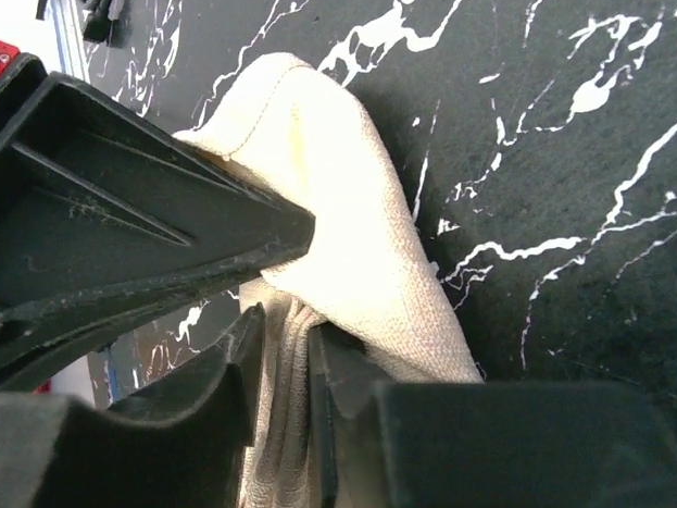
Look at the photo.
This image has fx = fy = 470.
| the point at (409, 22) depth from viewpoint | 13 centimeters. |
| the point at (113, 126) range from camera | 12 centimeters. |
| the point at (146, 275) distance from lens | 12 centimeters. |
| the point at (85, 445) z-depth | 3 centimeters. |
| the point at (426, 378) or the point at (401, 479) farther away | The point at (426, 378). |
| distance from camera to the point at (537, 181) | 10 centimeters. |
